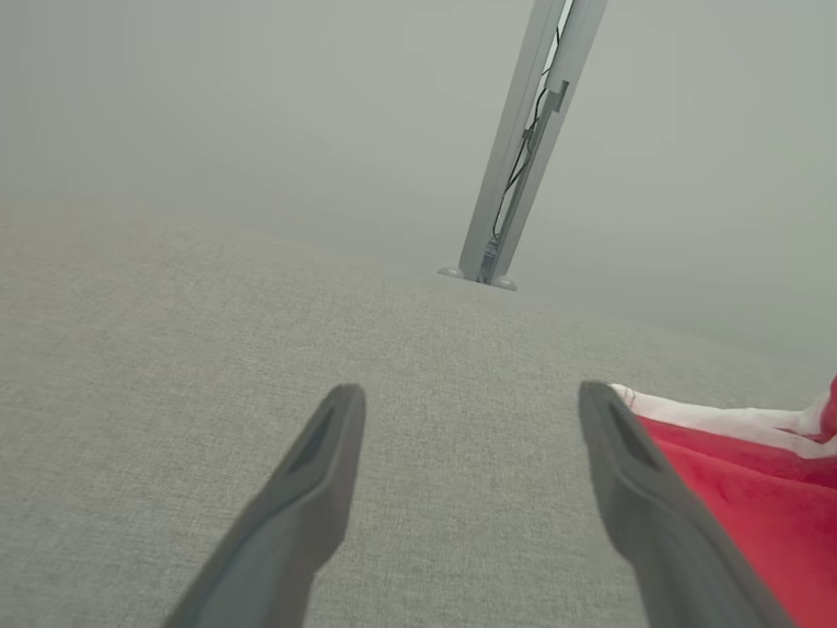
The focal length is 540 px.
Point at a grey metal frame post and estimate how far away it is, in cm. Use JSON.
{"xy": [527, 130], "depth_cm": 63.7}
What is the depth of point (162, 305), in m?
0.301
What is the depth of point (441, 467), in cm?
24.9
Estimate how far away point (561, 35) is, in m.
0.577
